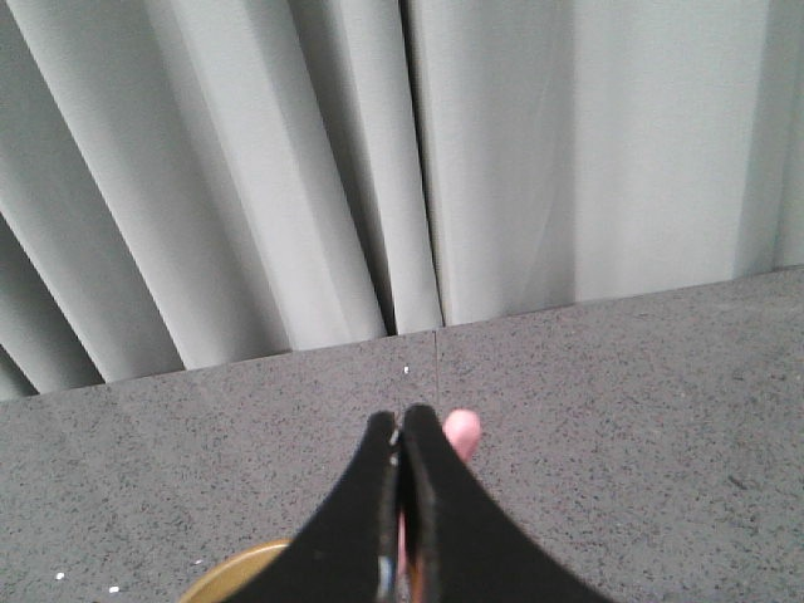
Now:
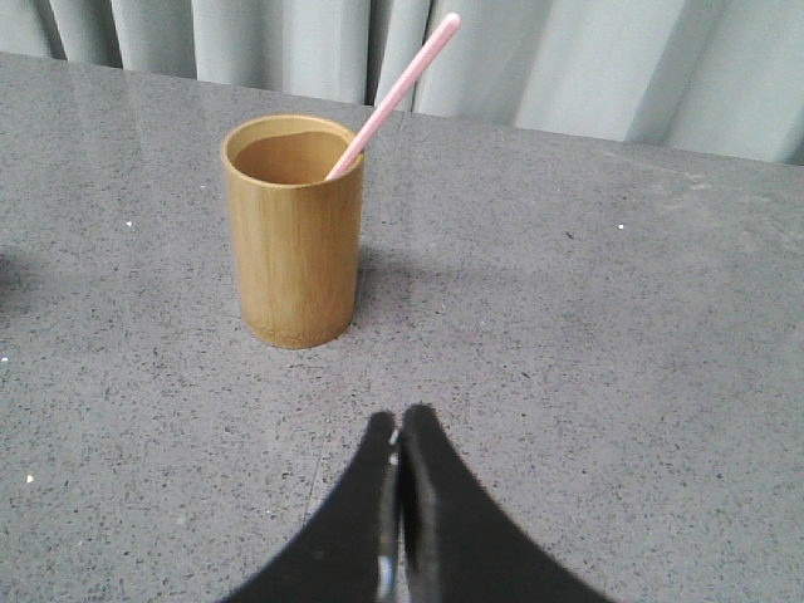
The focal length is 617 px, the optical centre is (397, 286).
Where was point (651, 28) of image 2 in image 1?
[720, 143]
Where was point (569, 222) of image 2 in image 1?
[726, 454]
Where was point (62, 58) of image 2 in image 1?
[34, 394]
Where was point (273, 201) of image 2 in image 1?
out of view
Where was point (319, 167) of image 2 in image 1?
hidden
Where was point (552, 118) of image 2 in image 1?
[623, 277]
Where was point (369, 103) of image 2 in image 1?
[392, 334]
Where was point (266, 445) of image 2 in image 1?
out of view
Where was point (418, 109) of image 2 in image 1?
[452, 322]
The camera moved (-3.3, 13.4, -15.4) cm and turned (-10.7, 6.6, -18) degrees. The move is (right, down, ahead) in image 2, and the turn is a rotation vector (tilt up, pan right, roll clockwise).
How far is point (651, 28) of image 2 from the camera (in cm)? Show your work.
Same point in image 1: (720, 143)
Lens distortion: small
Without the rotation = (720, 143) rotated by (10.7, -6.6, 18) degrees = (692, 126)
Disparity in y = 126 - 28 = 98 px
Pixels from centre = 126 - 286 = -160 px
Depth = (focal length · move down - pixels from centre · move ahead) / disparity = (617 · 13.4 - (-160) · (-15.4)) / 98 = (8267.8 - 2464) / 98 = 5803.8 / 98 = 59.2 cm
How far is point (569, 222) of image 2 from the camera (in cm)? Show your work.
Same point in image 1: (726, 454)
Lens distortion: small
Without the rotation = (726, 454) rotated by (10.7, -6.6, 18) degrees = (585, 405)
Disparity in y = 405 - 222 = 183 px
Pixels from centre = 405 - 286 = 119 px
Depth = (focal length · move down - pixels from centre · move ahead) / disparity = (617 · 13.4 - 119 · (-15.4)) / 183 = (8267.8 - (-1832.6)) / 183 = 10100.4 / 183 = 55.2 cm
